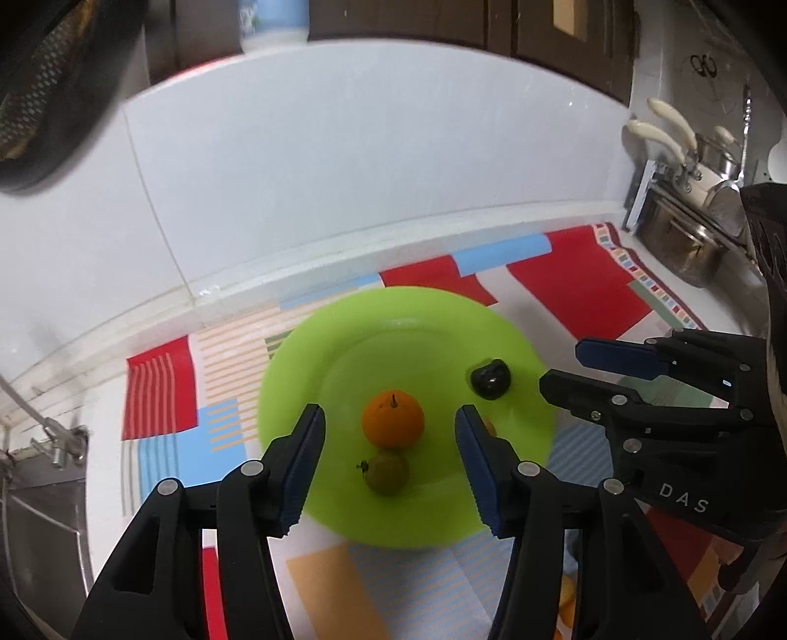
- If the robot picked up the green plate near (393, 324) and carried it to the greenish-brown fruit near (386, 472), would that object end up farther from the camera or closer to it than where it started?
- closer
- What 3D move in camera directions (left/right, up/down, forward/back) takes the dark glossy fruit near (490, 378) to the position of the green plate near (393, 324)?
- left: 0.068 metres / up: 0.040 metres / forward: 0.061 metres
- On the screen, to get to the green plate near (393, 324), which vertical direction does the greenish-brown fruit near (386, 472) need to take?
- up
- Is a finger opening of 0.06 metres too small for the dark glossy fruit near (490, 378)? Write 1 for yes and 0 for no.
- 0
